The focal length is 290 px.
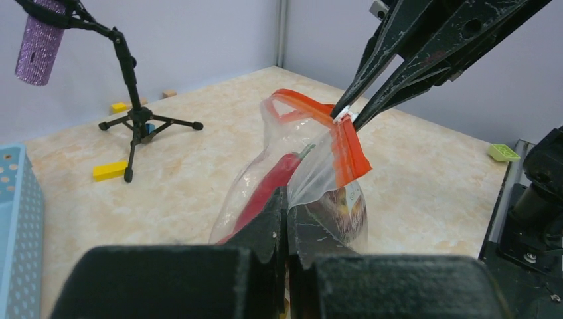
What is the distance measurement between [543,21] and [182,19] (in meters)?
0.768

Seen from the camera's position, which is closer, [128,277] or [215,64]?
[128,277]

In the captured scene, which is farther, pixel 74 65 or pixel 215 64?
pixel 215 64

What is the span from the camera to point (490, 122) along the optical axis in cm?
68.6

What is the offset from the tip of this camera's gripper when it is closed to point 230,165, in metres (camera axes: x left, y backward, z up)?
(0.099, -0.362, 0.008)

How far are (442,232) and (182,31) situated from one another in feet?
2.306

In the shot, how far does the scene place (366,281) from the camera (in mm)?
31

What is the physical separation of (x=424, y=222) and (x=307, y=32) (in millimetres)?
695

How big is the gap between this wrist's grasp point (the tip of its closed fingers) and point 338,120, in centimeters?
5.9

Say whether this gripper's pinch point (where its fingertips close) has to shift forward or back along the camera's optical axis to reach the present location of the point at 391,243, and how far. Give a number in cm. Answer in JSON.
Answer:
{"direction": "forward", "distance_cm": 24.8}

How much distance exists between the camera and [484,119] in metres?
0.691

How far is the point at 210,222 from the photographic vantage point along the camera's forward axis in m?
0.403

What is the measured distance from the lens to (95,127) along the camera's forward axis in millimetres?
577

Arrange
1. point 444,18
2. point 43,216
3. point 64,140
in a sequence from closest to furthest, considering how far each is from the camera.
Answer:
point 444,18 < point 43,216 < point 64,140

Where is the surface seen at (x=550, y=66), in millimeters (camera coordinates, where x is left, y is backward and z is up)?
(-538, -577, 189)

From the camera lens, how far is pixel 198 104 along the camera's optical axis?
694mm

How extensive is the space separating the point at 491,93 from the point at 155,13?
2.586 feet

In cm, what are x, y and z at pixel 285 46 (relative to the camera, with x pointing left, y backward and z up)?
(0.1, -97.4, 38.5)

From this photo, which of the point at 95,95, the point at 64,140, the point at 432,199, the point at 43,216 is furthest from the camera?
the point at 95,95

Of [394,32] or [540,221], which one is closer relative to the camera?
[394,32]

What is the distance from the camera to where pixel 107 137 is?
1.809ft

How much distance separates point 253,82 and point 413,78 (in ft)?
2.347

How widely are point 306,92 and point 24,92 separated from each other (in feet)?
2.010

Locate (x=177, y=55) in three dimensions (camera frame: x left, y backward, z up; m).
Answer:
(0.274, -0.720, 0.263)

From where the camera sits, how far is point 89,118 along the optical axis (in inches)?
24.60

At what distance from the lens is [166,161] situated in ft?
1.660

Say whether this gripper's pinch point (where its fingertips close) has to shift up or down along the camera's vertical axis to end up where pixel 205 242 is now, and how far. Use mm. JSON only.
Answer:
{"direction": "down", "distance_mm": 89}
